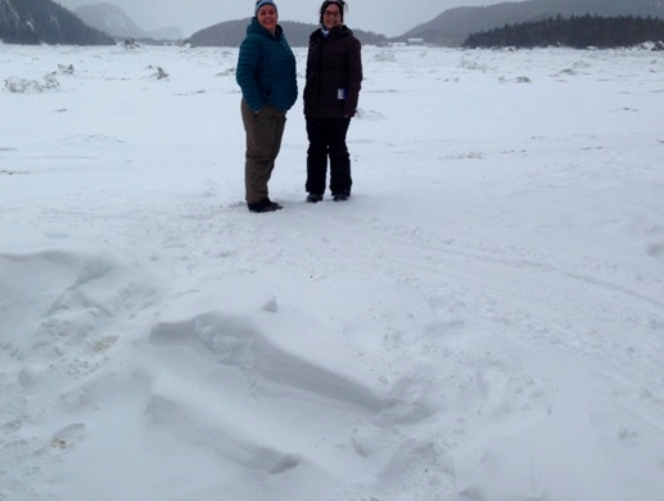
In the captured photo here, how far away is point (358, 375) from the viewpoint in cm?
252

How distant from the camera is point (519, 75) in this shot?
19.2 metres

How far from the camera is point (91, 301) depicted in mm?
3038

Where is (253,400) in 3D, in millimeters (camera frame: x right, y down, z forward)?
(-361, 680, 2502)

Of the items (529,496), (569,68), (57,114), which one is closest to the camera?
(529,496)

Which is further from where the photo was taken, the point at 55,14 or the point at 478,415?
the point at 55,14

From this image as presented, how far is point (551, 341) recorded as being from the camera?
114 inches

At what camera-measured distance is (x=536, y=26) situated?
40559 millimetres

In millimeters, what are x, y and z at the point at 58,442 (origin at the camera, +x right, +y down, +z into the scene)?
(-1169, 819, 2293)

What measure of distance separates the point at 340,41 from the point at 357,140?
421cm

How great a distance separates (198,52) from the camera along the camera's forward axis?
2863 cm

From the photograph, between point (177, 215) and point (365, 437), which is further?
point (177, 215)

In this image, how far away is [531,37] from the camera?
3798 centimetres

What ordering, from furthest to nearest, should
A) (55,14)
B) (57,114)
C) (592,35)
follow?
1. (55,14)
2. (592,35)
3. (57,114)

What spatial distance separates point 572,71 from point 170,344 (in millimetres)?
20429

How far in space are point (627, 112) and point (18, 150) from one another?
11.5 m

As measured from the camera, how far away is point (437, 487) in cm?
213

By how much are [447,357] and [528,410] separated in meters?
0.44

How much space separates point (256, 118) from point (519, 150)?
4538 millimetres

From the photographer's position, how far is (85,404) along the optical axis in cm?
248

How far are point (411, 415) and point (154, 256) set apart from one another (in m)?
2.11

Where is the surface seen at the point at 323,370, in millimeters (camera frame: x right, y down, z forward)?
(-46, 546, 2521)

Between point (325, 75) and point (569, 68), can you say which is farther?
point (569, 68)
